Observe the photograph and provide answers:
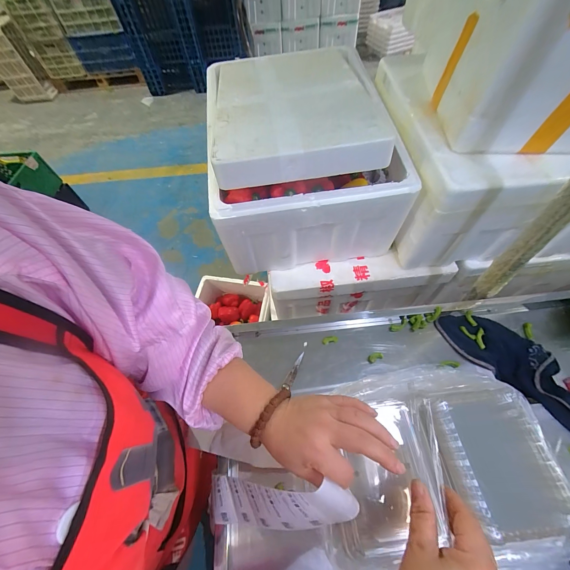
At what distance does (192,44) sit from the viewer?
2.113 m

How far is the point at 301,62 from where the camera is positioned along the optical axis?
753 millimetres

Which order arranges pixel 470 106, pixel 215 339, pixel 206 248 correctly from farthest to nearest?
pixel 206 248 > pixel 470 106 > pixel 215 339

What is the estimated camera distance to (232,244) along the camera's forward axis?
0.625 m

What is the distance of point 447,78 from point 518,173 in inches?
9.83

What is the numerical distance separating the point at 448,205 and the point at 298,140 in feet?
1.048

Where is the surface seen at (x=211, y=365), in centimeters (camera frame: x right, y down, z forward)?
(-8.2, 9.0, 30.6)

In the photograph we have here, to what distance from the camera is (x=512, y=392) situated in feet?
1.210

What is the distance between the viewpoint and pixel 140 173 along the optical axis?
2076 millimetres

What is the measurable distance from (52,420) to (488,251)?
87.6cm

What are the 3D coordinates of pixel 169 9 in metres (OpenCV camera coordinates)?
(-0.830, -1.986, 1.975)

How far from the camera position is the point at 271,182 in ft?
1.741

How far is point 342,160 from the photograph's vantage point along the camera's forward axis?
20.05 inches

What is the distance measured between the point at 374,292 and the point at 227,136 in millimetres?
557

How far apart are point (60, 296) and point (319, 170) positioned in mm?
455

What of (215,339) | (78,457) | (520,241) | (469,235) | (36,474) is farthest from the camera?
(469,235)

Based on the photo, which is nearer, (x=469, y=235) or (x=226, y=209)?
(x=226, y=209)

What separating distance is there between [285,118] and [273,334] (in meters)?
0.454

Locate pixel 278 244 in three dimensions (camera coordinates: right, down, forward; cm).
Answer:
(-1.6, -9.5, 64.8)

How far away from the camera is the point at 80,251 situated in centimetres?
22.4

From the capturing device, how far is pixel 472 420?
1.288 feet

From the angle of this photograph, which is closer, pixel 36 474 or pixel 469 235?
pixel 36 474
